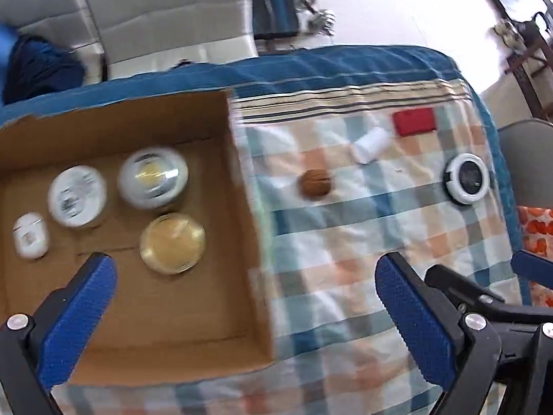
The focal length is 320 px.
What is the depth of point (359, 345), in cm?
31.6
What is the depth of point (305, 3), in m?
1.347
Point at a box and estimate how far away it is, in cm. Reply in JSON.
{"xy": [195, 324], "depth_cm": 31.6}
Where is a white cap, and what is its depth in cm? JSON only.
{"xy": [29, 229], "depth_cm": 31.0}
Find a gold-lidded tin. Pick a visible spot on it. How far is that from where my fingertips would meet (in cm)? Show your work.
Where the fingertips would meet: pixel (242, 244), depth ~ 13.1 cm
Gold-lidded tin: pixel (172, 243), depth ~ 31.6 cm
Ahead = object depth - fingertip depth = 31.6 - 13.1 = 18.5 cm
Right of the fingertips ~ -7.4 cm
Down from the fingertips ~ 4.9 cm
Total distance = sqrt(ahead**2 + right**2 + down**2) = sqrt(18.5**2 + (-7.4)**2 + 4.9**2) = 20.5 cm
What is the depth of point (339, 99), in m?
0.407
